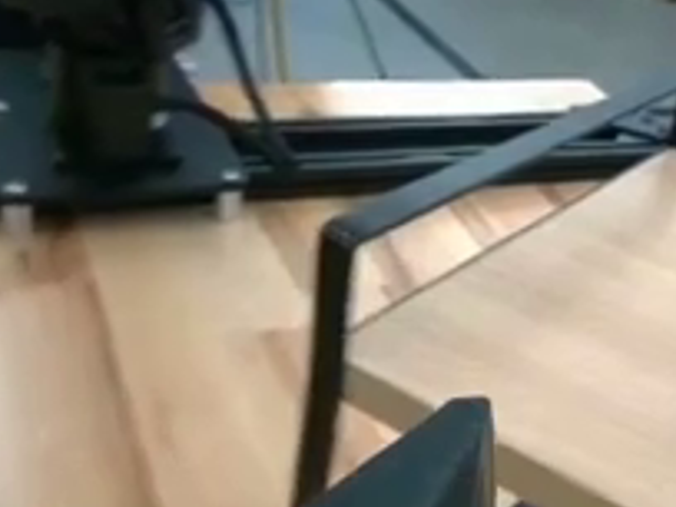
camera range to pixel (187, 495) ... 43 centimeters
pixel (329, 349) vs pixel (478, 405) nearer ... Pixel (478, 405)
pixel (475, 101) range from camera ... 81 centimeters
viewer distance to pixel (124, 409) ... 48 centimeters
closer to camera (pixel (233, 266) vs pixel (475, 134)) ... Pixel (233, 266)
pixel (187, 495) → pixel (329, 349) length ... 20 centimeters
